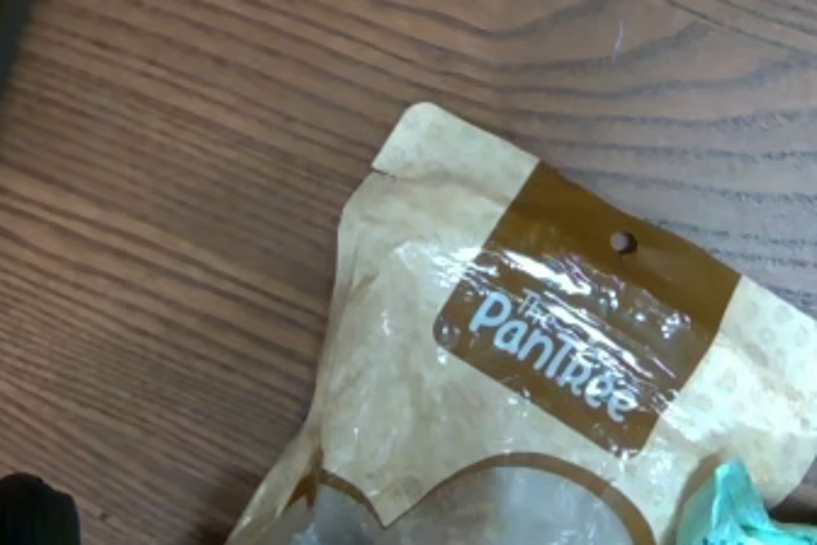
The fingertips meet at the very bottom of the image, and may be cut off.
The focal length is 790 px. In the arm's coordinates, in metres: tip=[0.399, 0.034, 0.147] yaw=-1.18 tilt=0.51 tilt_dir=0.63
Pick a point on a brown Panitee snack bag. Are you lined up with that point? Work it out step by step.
Brown Panitee snack bag: at (565, 363)
Where the gripper would land: (495, 381)
Offset right in the image: about 0.019 m
Offset up in the image: about 0.005 m
Image right, in the arm's axes = (cos(yaw), sin(yaw)) = (cos(-1.18), sin(-1.18)) = (0.381, -0.925)
Image up, in the arm's axes = (-sin(yaw), cos(yaw)) = (0.925, 0.381)
Move = offset right * image right + offset up * image up = 0.019 * (0.381, -0.925) + 0.005 * (0.925, 0.381) = (0.012, -0.016) m
Goal = tip + move = (0.399, 0.034) + (0.012, -0.016) = (0.411, 0.018) m
Distance to move = sqrt(0.012^2 + (-0.016)^2) = 0.02000 m
Lined up (within 0.02 m)? 0.02000 >= 0.02, so no
